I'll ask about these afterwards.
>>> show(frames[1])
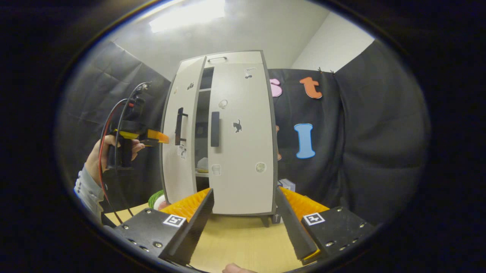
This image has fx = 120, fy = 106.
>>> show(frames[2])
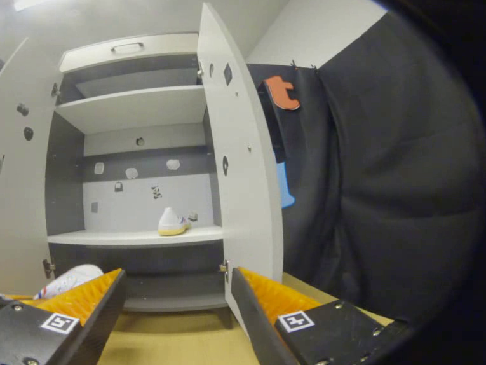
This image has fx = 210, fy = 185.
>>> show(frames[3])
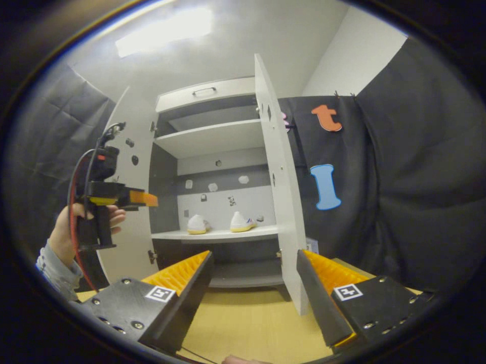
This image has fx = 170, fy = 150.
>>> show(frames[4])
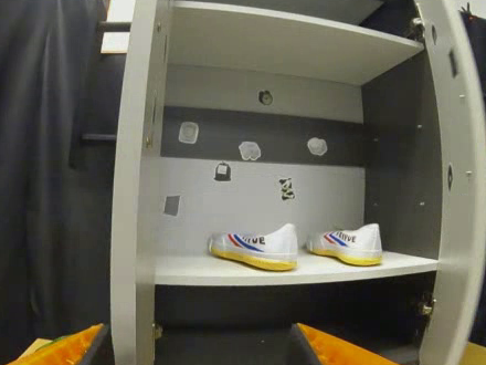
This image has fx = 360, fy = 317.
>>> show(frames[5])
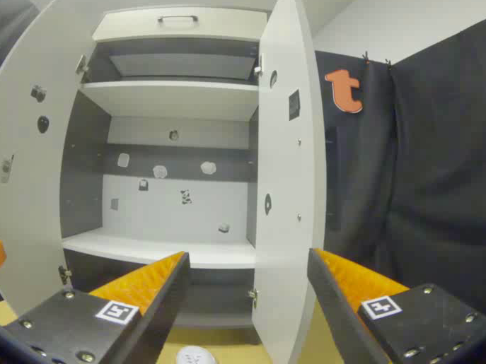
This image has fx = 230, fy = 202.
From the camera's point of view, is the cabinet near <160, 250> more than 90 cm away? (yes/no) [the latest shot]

no

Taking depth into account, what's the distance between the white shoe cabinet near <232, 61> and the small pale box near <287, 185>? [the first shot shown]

81.0 cm

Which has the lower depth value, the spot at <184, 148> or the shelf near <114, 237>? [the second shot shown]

the shelf near <114, 237>

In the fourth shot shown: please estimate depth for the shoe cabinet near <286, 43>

62.1 cm

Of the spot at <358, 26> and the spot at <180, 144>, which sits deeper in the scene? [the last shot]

the spot at <358, 26>

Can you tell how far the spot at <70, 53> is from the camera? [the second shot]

38.4 cm

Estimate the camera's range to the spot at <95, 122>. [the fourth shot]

96.9 cm

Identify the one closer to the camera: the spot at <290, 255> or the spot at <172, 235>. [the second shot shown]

the spot at <172, 235>

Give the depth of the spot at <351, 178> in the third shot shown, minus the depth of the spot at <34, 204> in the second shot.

59.6 cm

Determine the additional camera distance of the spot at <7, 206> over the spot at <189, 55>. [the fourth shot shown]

11.7 cm

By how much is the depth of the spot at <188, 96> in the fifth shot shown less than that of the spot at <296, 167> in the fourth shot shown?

22.2 cm

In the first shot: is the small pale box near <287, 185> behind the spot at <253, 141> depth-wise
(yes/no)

yes

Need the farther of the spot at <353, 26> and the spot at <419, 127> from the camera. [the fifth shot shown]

the spot at <353, 26>

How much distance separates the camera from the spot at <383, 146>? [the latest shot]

94.9 cm

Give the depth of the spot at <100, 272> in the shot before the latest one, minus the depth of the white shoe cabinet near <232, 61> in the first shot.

41.9 cm

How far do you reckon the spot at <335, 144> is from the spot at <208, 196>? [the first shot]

109.5 cm

